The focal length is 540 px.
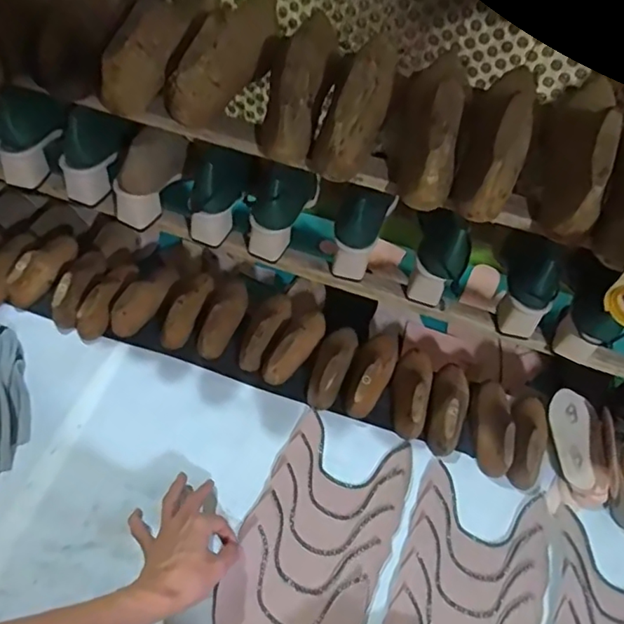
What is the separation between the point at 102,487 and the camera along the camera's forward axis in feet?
2.155

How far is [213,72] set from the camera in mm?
581

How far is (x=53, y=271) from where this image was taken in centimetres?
80.0

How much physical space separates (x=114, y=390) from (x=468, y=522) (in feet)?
1.613

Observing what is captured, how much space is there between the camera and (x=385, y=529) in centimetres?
65.8

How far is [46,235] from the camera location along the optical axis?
0.895 m

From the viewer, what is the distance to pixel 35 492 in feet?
2.130

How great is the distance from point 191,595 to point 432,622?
0.280 metres

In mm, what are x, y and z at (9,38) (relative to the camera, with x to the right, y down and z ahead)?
(-325, -293, 577)

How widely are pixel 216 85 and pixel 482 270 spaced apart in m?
0.747

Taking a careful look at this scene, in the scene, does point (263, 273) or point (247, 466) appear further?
point (263, 273)

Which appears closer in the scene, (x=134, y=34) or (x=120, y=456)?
(x=134, y=34)

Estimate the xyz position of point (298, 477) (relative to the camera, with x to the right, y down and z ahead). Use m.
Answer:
(-0.017, 0.211, 0.684)

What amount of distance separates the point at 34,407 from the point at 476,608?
60.4 centimetres

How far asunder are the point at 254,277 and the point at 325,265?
329mm

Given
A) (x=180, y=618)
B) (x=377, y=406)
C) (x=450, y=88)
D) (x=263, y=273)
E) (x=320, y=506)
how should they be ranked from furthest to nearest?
(x=263, y=273) > (x=377, y=406) > (x=320, y=506) > (x=180, y=618) > (x=450, y=88)

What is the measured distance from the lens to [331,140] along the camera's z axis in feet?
1.726

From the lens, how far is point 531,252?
67.7cm

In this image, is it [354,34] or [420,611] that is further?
[354,34]

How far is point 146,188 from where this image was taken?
0.714 metres

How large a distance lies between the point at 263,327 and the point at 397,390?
208 millimetres

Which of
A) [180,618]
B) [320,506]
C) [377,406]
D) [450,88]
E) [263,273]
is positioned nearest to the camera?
[450,88]

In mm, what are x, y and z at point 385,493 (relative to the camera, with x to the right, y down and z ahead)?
(93, 232, 684)
